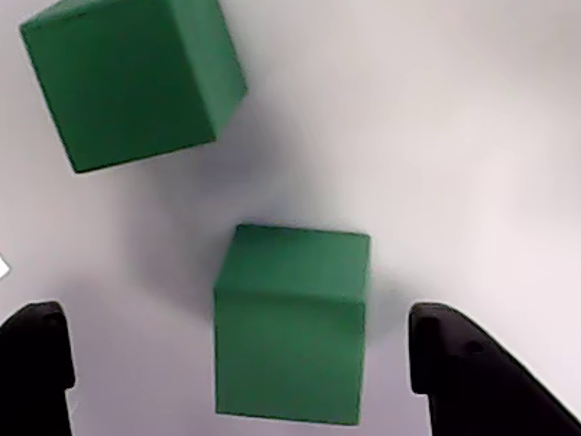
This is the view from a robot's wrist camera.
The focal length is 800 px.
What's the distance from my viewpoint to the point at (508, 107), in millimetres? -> ~105mm
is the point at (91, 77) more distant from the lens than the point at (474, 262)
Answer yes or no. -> no
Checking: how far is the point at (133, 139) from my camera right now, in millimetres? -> ~95mm
